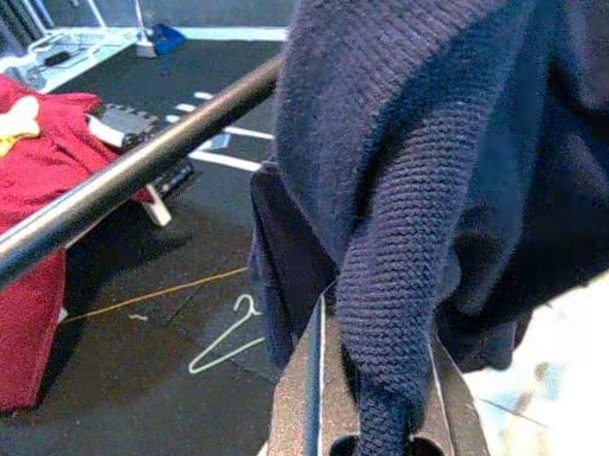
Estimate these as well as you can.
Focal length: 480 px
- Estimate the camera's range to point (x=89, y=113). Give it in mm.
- Roughly 1347 mm
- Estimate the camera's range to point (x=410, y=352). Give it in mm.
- Roughly 67 mm
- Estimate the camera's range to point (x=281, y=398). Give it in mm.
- Roughly 70 mm
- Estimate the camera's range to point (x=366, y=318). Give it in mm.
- Roughly 69 mm
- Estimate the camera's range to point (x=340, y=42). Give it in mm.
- Roughly 68 mm
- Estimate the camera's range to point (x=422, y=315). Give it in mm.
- Roughly 66 mm
